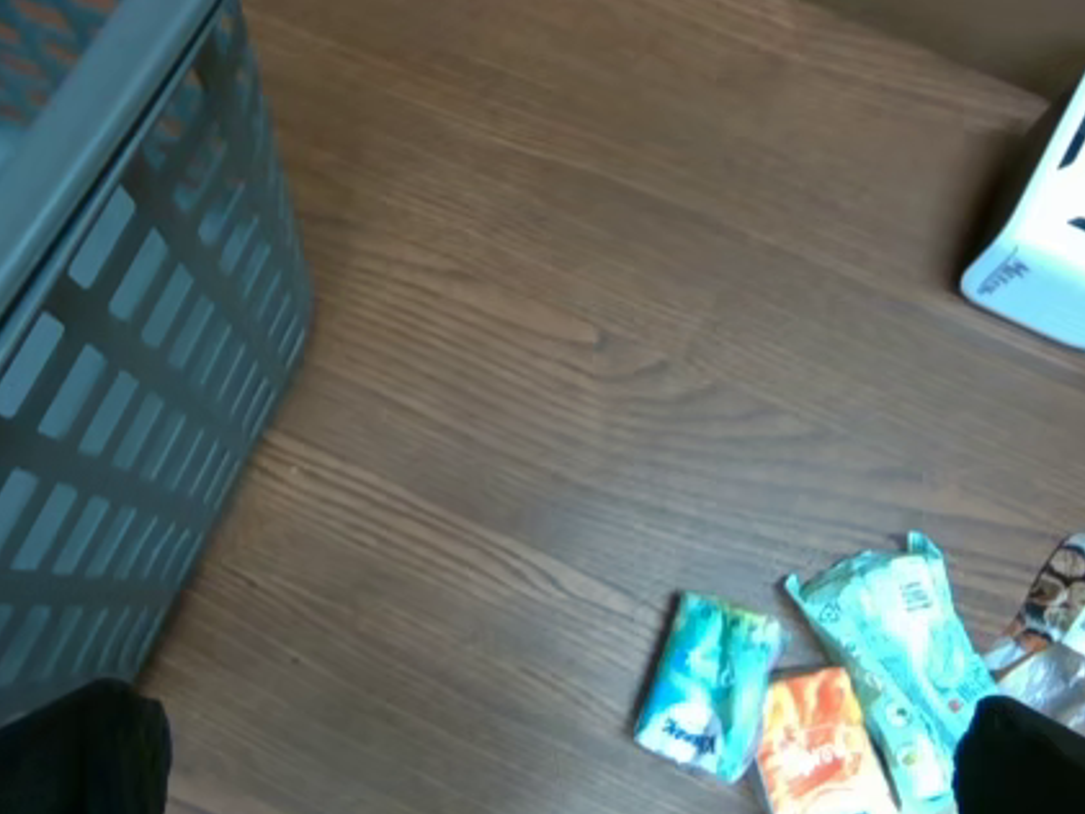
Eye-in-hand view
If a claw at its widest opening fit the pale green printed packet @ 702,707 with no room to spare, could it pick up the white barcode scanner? no
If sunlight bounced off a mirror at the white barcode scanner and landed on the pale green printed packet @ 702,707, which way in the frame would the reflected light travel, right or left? left
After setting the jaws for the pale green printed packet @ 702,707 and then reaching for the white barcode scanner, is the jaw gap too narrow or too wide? too narrow
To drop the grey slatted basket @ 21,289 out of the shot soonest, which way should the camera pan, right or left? right
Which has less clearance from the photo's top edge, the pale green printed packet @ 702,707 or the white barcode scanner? the white barcode scanner
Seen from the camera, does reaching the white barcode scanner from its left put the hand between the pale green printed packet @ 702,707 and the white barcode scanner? yes
